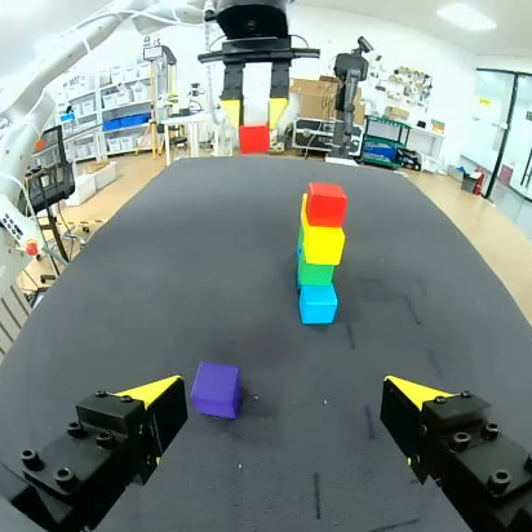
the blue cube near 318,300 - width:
3.5 centimetres
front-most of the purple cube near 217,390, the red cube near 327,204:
The purple cube
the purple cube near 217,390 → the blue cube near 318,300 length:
12.4 centimetres
